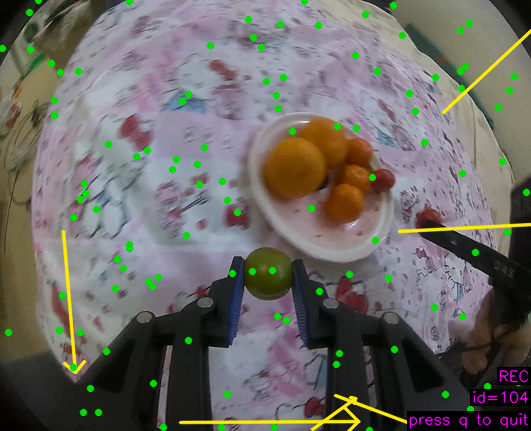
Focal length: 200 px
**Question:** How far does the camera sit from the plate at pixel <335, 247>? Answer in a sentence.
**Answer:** I'd say 21.3 centimeters.

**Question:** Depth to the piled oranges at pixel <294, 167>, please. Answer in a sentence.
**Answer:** It's about 18.7 centimeters away.

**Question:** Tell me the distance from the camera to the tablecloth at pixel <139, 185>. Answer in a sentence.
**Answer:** I'd estimate 16.6 centimeters.

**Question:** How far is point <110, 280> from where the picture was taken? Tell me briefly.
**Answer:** Somewhere near 13.3 centimeters.

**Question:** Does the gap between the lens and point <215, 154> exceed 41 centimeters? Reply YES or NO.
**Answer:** NO.

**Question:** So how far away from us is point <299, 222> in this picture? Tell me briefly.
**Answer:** Estimated at 22.3 centimeters.

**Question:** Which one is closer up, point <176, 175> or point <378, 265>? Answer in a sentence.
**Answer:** Point <176, 175> is closest.

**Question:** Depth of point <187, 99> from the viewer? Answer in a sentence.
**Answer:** It's roughly 20.6 centimeters from the lens.

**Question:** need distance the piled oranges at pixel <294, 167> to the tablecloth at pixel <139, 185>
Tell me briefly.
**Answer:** Close to 15.0 centimeters.

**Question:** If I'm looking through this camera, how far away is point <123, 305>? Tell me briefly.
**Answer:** About 13.4 centimeters from the camera.

